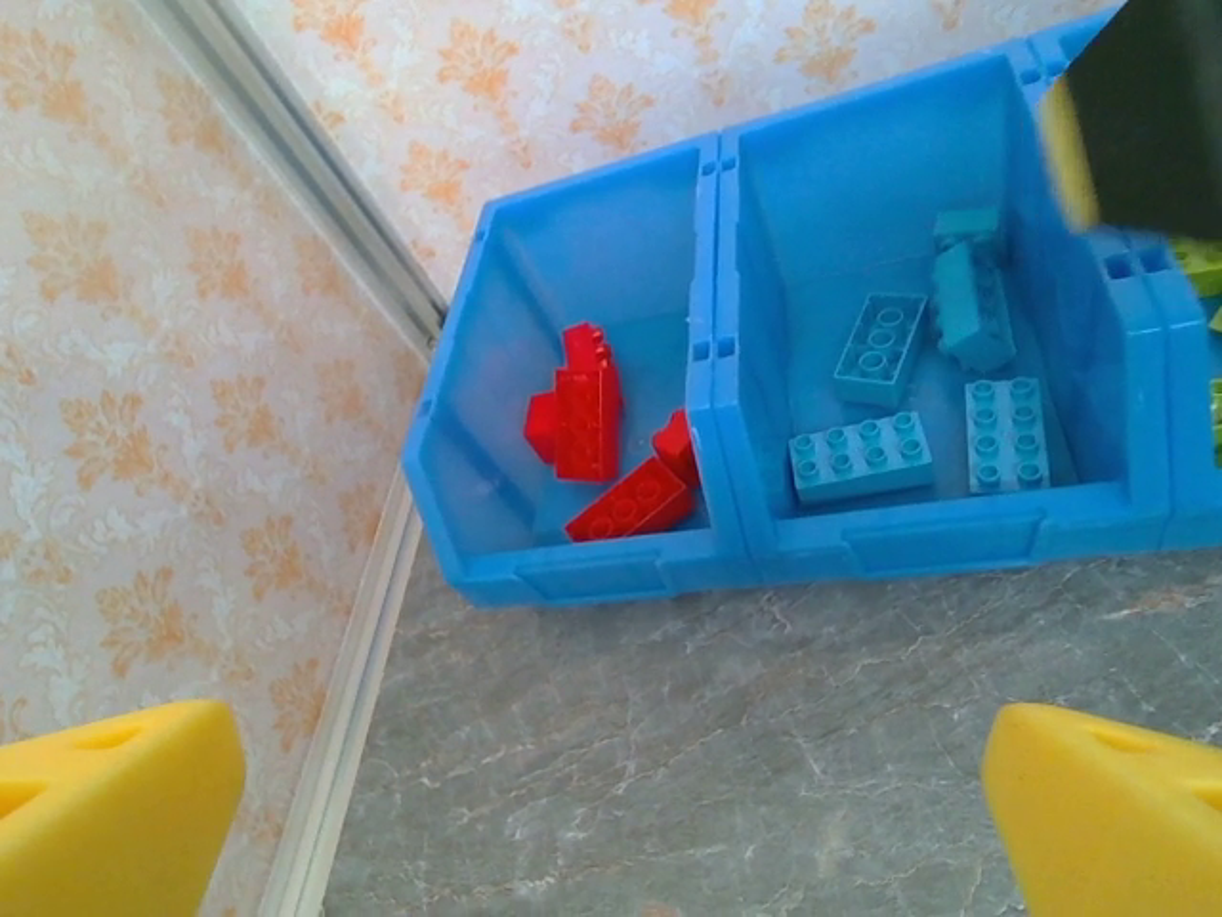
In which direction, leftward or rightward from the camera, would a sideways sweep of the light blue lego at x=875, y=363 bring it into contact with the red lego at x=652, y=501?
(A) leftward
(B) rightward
A
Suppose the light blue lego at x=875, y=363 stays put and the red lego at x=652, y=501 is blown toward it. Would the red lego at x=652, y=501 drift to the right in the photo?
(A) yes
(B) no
A
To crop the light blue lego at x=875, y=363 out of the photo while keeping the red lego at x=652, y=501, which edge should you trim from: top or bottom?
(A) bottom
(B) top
B
